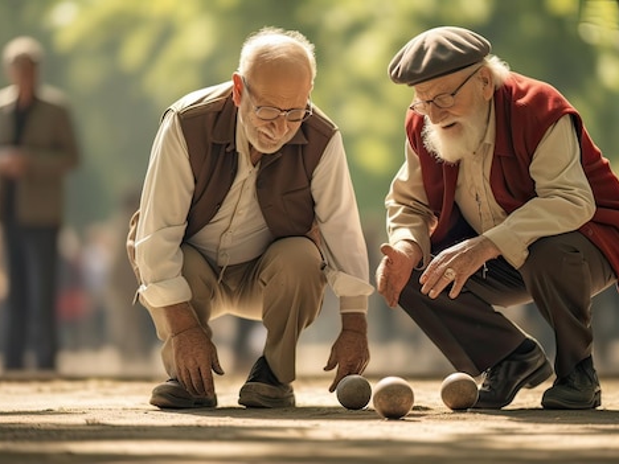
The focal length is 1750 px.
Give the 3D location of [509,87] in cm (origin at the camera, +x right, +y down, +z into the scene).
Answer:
(82, -59, 719)

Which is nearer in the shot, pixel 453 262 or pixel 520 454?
pixel 520 454

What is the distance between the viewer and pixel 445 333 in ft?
24.4

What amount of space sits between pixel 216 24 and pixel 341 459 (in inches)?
690

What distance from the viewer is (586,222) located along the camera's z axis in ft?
23.4

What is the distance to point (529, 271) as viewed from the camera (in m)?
7.02

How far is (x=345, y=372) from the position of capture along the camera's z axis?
284 inches

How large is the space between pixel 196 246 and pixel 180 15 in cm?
1522

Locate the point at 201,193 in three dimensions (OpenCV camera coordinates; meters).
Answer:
(-0.45, -0.16, 7.30)

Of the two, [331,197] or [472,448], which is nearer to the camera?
[472,448]

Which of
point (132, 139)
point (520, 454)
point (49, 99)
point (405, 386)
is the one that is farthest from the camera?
point (132, 139)

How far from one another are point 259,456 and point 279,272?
2.29 m

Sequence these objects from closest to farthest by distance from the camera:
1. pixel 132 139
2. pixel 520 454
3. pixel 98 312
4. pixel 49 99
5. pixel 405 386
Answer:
pixel 520 454, pixel 405 386, pixel 49 99, pixel 98 312, pixel 132 139

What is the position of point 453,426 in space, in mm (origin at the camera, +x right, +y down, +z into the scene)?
(507, 687, 6184)

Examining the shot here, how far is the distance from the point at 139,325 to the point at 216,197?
11.9 m

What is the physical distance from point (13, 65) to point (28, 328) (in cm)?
197

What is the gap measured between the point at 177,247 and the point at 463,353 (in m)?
1.30

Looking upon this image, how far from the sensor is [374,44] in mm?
21693

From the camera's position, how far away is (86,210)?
41558mm

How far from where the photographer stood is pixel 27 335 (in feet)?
43.1

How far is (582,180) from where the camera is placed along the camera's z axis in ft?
23.2

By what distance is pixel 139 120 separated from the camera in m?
40.9

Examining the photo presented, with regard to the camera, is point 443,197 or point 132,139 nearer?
point 443,197
